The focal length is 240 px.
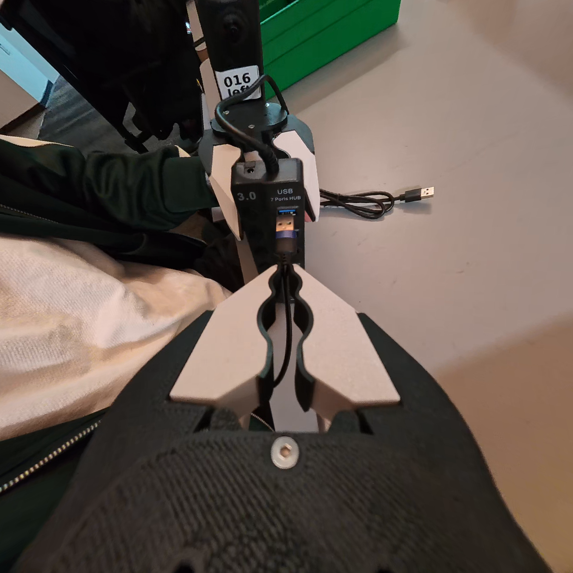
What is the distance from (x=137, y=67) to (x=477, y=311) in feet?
3.65

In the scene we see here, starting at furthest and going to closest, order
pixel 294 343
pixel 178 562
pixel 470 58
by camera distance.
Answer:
pixel 470 58 > pixel 294 343 > pixel 178 562

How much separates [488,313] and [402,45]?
0.45 metres

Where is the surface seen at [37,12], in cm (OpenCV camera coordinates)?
(-63.6, -70.1, 61.4)

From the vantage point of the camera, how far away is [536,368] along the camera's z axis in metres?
0.21

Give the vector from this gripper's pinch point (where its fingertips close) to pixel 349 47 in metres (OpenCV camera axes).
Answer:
(0.112, -0.408, 0.271)

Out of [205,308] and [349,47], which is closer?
[205,308]

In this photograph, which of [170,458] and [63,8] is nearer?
[170,458]

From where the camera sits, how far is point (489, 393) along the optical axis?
0.21 meters

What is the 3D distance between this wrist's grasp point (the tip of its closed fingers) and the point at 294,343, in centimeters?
15.3

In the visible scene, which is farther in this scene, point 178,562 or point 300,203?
point 300,203

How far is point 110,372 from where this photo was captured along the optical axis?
0.24 meters

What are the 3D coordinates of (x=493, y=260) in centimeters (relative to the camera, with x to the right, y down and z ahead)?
(21.4, -2.7, 24.9)

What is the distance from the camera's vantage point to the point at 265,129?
215 millimetres

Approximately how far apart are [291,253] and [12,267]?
0.26 meters

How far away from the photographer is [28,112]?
9.566 ft

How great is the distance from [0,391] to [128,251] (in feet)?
0.70

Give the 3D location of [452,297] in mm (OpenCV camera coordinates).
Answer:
(172, 11, 249)

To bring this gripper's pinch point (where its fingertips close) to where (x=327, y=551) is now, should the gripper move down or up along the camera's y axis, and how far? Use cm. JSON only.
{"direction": "down", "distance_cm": 5.7}

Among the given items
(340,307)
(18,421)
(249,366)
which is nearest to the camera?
(249,366)

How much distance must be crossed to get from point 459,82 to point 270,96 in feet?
0.99

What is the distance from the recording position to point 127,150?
1.94m

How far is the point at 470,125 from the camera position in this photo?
1.018ft

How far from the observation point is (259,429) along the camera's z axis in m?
0.29

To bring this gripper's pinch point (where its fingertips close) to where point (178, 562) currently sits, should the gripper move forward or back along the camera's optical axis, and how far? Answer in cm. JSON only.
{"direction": "back", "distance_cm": 11.5}

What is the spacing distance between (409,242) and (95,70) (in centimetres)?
106.9

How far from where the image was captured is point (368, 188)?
0.32 metres
